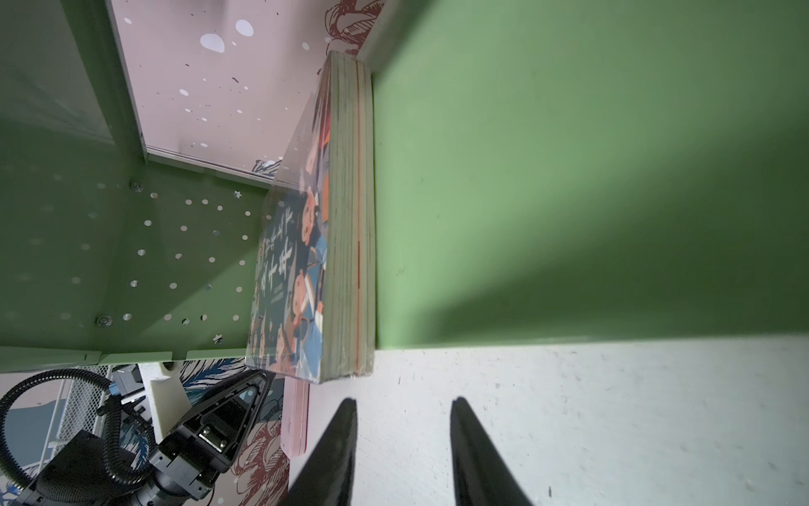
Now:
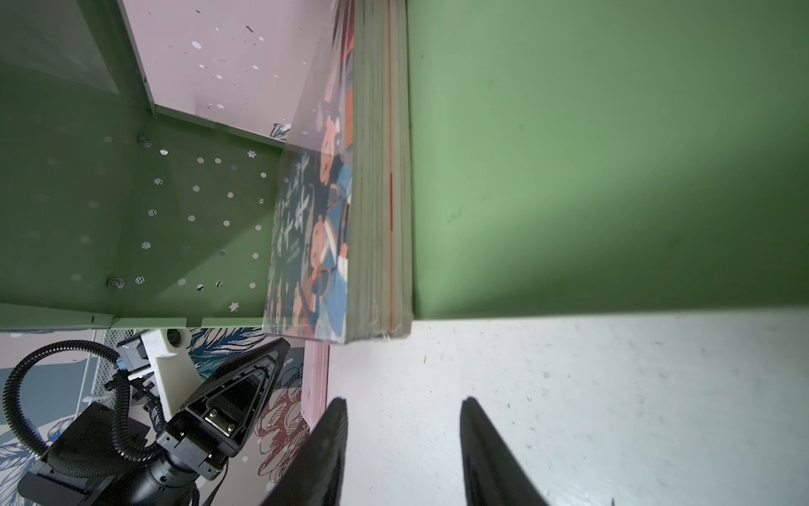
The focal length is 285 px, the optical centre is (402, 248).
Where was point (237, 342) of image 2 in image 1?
[214, 376]
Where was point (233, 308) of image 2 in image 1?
[216, 339]
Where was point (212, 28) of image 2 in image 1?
[200, 78]
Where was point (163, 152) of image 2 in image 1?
[153, 195]
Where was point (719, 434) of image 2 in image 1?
[616, 421]
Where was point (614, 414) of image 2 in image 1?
[547, 414]
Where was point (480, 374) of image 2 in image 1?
[446, 390]
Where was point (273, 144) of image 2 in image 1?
[258, 185]
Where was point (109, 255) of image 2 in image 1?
[98, 294]
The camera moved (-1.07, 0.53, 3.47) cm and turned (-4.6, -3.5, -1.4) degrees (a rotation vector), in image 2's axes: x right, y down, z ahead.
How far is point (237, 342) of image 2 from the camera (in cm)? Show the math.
In image 1: (214, 376)
Lens distortion: small
Without the rotation = (214, 376) rotated by (4.6, 3.5, 1.4) degrees = (241, 341)
Shift in x = 241 - 237 = 4 px, too small to triangulate
Depth ≈ 64.3 cm
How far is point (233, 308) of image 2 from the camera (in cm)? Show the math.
In image 1: (216, 339)
Lens distortion: small
Without the rotation = (216, 339) rotated by (4.6, 3.5, 1.4) degrees = (242, 307)
Shift in x = 242 - 233 = 9 px, too small to triangulate
Depth ≈ 28.8 cm
